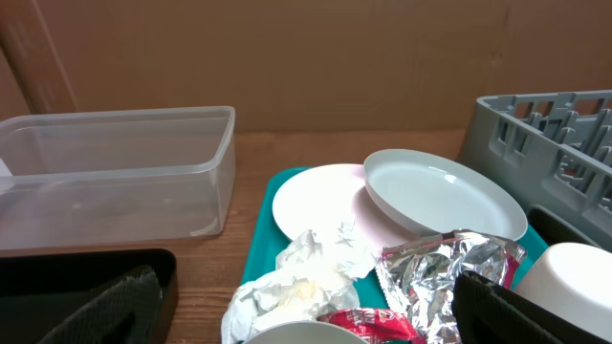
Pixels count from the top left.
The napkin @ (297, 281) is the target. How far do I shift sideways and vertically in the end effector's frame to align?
left by 0.7 cm / down by 11.2 cm

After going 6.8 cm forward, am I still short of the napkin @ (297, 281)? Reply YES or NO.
YES

